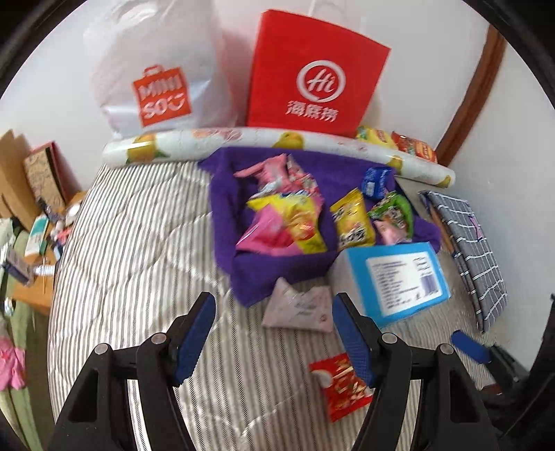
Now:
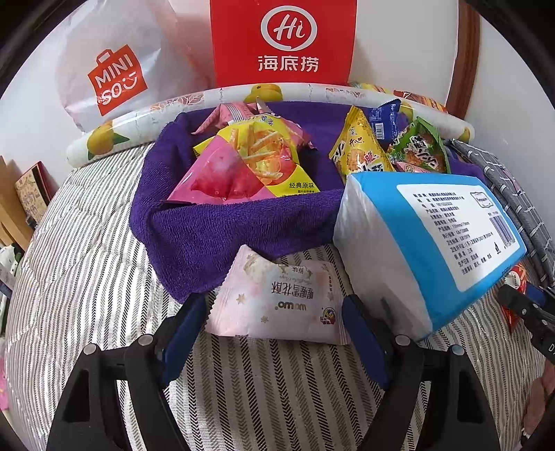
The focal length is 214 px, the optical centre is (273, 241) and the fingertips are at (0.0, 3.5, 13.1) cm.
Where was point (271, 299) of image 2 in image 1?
[295, 310]
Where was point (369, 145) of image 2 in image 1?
[360, 217]
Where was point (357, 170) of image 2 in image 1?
[347, 233]
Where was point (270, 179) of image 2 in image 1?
[299, 237]
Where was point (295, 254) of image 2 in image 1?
[307, 281]
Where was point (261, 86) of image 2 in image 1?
[288, 135]
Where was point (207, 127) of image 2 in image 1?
[249, 175]
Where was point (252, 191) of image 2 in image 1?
[287, 243]
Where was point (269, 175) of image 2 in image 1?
[298, 235]
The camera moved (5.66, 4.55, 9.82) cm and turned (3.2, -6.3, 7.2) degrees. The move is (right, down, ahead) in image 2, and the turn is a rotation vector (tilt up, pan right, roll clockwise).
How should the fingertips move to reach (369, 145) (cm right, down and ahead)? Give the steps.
Match in image 1: (360, 217)
Lens distortion: too large to triangulate
Estimated depth: about 14.7 cm
Right of the camera: about 7.7 cm
Down from the camera: about -7.7 cm
From the fingertips = (right, down, depth) - fingertips = (7.7, -7.7, 14.7) - (0.0, 3.5, 13.1) = (7.7, -11.2, 1.6) cm
Between the fingers? no
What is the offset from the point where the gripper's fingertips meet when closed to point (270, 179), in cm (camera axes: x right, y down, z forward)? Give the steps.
Match in image 1: (299, 237)
Lens distortion: small
With the camera's turn undone = (299, 237) rotated by (-3.2, 6.3, -7.2) degrees = (323, 244)
Shift in y = 244 - 179 = 65 px
Pixels from centre = 244 - 241 = 3 px
Depth = (focal length * move down - pixels from centre * move ahead) / shift = (214 * 4.55 - 3 * 9.82) / 65 = (973.7 - 29.46) / 65 = 944.24 / 65 = 14.5 cm
Right of the camera = (x - centre x) * depth / focal length = (270 - 273) * 14.5 / 214 = -0.2 cm
Down from the camera = (y - centre y) * depth / focal length = (179 - 241) * 14.5 / 214 = -4.2 cm
From the fingertips = (right, down, depth) - fingertips = (-0.2, -4.2, 14.5) - (0.0, 3.5, 13.1) = (-0.2, -7.7, 1.4) cm
Between the fingers? no
